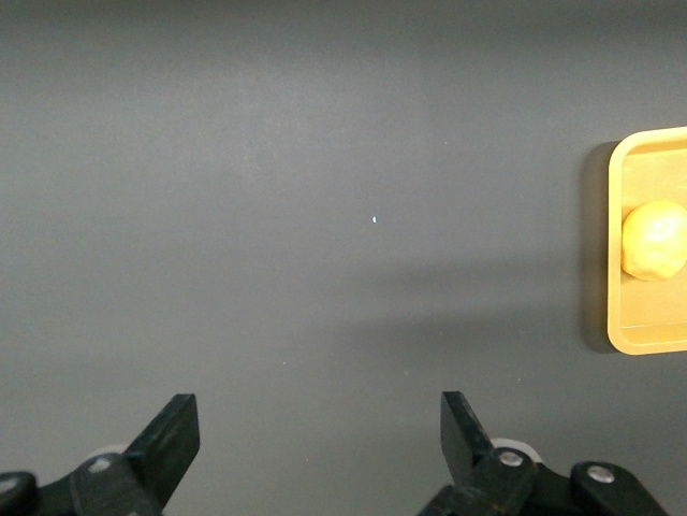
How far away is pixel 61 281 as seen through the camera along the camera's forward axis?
1.735ft

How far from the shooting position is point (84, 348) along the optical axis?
1.789 feet

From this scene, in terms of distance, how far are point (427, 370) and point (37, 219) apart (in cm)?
53.0

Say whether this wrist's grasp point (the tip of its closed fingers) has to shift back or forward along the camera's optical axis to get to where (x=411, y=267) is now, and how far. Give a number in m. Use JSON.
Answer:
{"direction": "forward", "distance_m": 0.353}

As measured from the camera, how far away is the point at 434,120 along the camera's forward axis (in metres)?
0.485

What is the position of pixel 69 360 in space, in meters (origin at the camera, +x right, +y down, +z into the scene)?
(-0.370, 0.130, 0.549)

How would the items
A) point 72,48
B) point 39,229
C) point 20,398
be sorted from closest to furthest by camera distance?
1. point 72,48
2. point 39,229
3. point 20,398

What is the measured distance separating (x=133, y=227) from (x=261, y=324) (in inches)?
7.83

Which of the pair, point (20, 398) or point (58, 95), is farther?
point (20, 398)

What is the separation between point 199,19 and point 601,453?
74.6 cm

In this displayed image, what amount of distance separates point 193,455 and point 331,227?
38.3 cm

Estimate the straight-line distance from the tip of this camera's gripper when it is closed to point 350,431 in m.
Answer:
0.429

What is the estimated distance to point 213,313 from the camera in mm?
533

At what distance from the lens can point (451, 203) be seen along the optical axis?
1.647 ft

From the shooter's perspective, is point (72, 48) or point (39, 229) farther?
point (39, 229)

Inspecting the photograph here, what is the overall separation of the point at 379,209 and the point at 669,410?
467mm

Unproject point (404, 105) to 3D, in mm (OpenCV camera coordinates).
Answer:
(67, -182, 483)

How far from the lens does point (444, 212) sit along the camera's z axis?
0.504m

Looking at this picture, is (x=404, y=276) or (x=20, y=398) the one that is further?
(x=20, y=398)

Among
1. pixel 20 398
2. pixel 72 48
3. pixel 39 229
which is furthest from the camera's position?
pixel 20 398

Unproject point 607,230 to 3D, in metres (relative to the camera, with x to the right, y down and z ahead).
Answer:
(0.318, -0.039, 0.504)

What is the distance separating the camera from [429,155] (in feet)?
1.615

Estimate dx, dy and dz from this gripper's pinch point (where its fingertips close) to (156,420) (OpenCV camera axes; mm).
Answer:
(-49, -13, -36)

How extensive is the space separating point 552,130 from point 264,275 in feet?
1.266

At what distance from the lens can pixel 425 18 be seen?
18.31 inches

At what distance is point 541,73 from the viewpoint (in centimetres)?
47.3

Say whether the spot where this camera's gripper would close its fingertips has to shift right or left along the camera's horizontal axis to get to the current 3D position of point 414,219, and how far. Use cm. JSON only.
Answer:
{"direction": "right", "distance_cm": 9.3}
